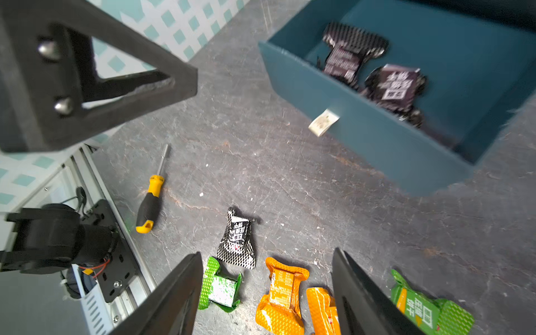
For the jaws to reach the drawer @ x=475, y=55, they need to travel 8.0 inches to the right, 3.7 inches up and 5.7 inches forward.
Compared with the jaws, the black-silver cookie packet @ x=235, y=249 is off to the left.
For the fingertips to be even with the black-silver cookie packet @ x=235, y=249, the arm must advance 6.2 inches.
